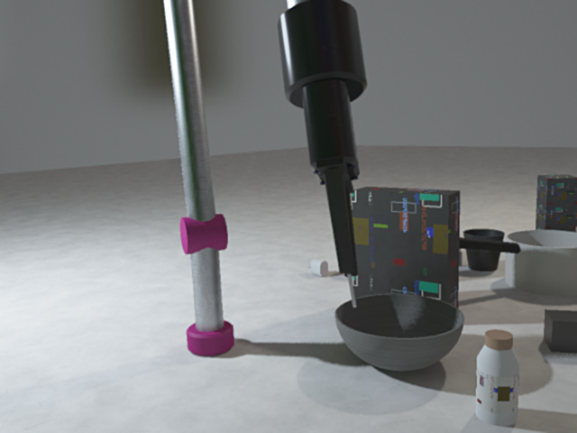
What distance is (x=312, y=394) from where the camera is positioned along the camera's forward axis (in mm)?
700

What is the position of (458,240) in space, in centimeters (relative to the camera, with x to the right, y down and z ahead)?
(29.3, 4.1, 92.9)

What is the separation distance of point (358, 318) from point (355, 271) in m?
0.47

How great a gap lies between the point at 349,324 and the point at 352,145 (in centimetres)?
50.7

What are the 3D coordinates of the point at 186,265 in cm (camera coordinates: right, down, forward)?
(-25.8, 12.4, 136.2)

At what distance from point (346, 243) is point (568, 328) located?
579mm

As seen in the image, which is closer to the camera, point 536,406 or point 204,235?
point 536,406

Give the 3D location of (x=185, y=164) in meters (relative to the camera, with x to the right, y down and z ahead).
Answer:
(-0.155, -0.078, 0.810)

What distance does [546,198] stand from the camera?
1.18 m

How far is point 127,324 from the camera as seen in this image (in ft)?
3.20

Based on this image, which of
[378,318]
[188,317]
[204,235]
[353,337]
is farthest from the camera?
[188,317]

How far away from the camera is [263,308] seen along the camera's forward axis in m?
1.03

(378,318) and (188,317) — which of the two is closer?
(378,318)

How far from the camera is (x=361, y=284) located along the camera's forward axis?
995 millimetres

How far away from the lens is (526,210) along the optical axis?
6.340ft

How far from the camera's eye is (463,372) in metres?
0.74

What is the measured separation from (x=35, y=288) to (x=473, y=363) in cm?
95.0

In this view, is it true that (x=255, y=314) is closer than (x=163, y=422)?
No

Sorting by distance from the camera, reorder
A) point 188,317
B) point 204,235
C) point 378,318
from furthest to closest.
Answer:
point 188,317, point 378,318, point 204,235

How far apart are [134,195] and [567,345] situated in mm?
2351

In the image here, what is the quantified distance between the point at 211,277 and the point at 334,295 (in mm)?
348

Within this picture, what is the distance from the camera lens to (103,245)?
1627 mm

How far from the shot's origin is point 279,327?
0.93 m
